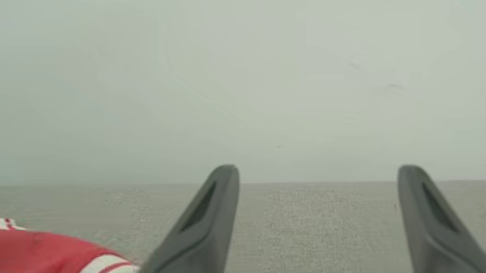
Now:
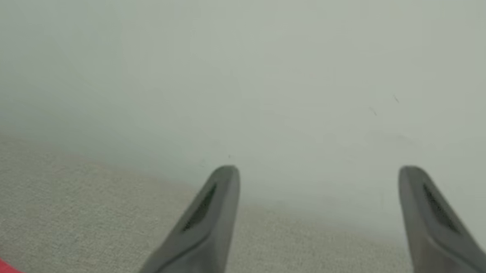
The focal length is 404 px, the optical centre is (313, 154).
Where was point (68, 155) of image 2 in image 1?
[76, 183]
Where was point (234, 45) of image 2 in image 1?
[206, 40]
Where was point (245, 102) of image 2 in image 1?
[230, 94]
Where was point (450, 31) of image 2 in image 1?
out of view
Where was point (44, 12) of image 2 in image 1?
[12, 61]
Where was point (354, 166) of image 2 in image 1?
[350, 125]
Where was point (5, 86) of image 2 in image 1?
out of view
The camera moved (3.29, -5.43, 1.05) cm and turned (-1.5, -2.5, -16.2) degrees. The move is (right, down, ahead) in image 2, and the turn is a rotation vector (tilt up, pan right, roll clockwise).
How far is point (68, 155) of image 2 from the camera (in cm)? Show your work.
Same point in image 1: (76, 183)
Lens distortion: small
Corrected for the turn = (76, 183) rotated by (1.5, 2.5, 16.2) degrees = (102, 109)
Parallax in y = 109 − 155 = -46 px
Pixels from centre = 109 − 154 = -45 px
Depth = (focal length × move down − pixels from centre × move ahead) / parallax = (404 × (-5.43) − (-45) × 1.05) / (-46) = (-2193.72 − (-47.25)) / (-46) = -2146.47 / (-46) = 46.7 cm
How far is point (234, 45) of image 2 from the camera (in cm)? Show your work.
Same point in image 1: (206, 40)
Lens distortion: small
Corrected for the turn = (206, 40) rotated by (1.5, 2.5, 16.2) degrees = (261, 7)
Parallax in y = 7 − 45 = -38 px
Pixels from centre = 7 − 154 = -147 px
Depth = (focal length × move down − pixels from centre × move ahead) / parallax = (404 × (-5.43) − (-147) × 1.05) / (-38) = (-2193.72 − (-154.35)) / (-38) = -2039.37 / (-38) = 53.7 cm
